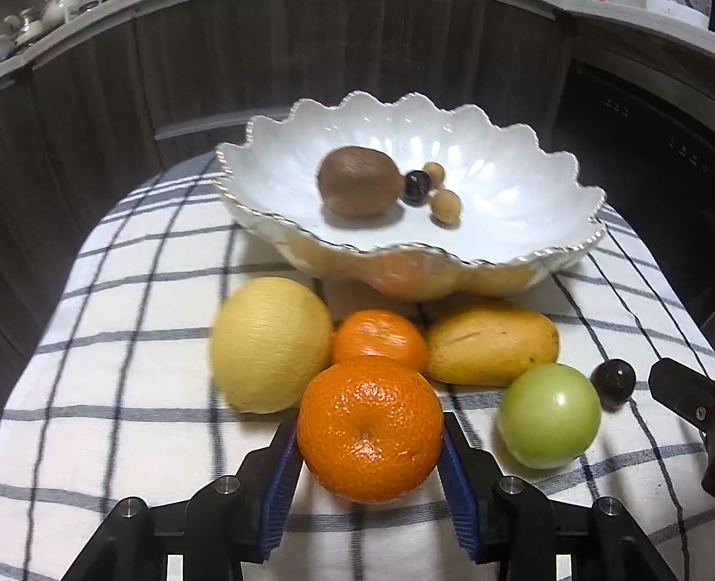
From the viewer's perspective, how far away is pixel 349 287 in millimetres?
217

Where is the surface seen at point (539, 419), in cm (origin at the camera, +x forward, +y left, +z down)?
(11.2, -7.1, 4.8)

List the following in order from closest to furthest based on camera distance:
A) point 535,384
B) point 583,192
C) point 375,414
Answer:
point 375,414 < point 535,384 < point 583,192

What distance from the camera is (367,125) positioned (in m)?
0.329

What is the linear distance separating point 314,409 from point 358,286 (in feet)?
0.420

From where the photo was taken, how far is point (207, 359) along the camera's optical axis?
17.6 cm

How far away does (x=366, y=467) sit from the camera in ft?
0.278

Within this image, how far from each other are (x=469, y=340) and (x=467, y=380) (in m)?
0.020

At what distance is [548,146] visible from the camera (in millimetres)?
744

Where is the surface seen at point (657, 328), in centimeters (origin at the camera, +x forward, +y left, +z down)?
(20.1, -24.5, 2.1)

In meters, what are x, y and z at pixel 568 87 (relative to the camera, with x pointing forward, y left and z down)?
(0.604, -0.489, -0.509)

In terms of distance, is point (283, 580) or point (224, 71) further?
point (224, 71)

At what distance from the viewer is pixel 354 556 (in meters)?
0.108

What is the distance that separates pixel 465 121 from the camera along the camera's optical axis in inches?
12.63

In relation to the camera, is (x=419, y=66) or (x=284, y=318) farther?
(x=419, y=66)

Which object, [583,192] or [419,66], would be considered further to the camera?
[419,66]

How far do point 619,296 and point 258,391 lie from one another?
0.278 meters

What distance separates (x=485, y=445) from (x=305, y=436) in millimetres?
97

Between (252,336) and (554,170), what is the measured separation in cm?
27.8

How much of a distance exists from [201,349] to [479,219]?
22.9 cm

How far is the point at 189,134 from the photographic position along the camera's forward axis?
2.330ft

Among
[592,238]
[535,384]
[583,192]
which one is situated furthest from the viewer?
[583,192]

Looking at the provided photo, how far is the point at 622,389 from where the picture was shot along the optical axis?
14.5cm
